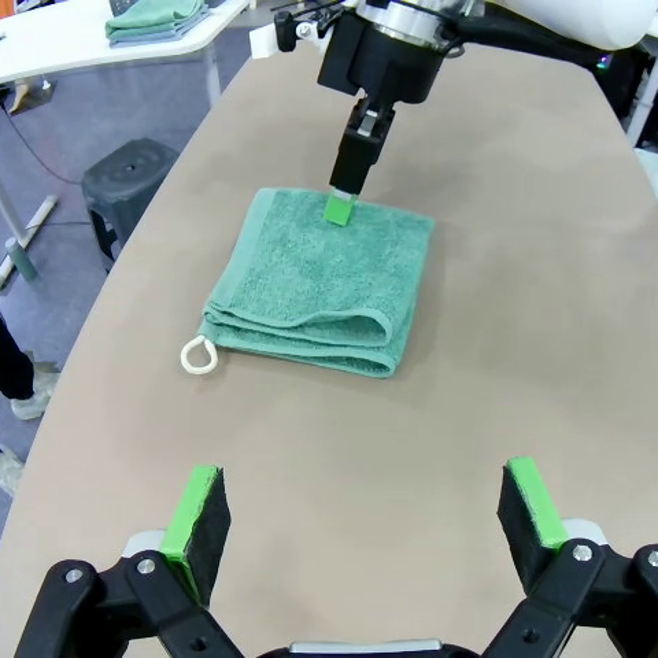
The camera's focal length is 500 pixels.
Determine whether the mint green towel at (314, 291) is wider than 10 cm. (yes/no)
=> yes
